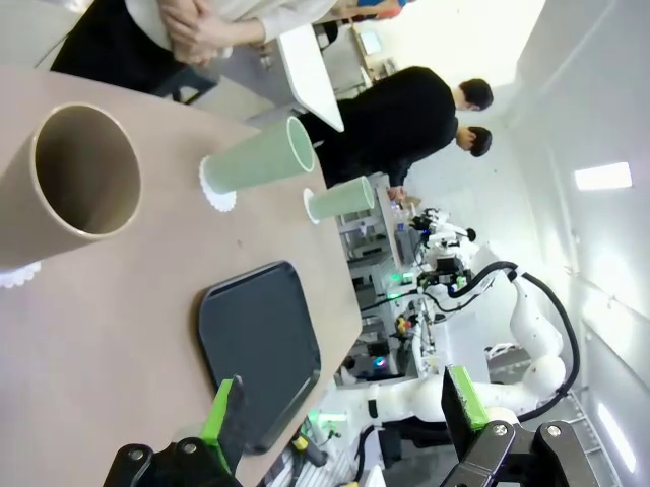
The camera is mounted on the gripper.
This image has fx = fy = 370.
Prompt: what is distance of the tan cup at (71, 188) to the camera
[meters] Answer in JSON.
Response: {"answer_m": 0.231}

Prompt: Let me know the depth of the surface at (266, 25). [meters] Answer in JSON.
Response: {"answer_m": 0.627}

Prompt: dist the surface at (190, 284) to the surface at (104, 367)? [meters] Answer in JSON.
Response: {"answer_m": 0.183}

Prompt: Find the real distance, not the image one, between the surface at (542, 256) and the tan cup at (71, 188). [meters] Answer in JSON.
Response: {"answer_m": 5.127}

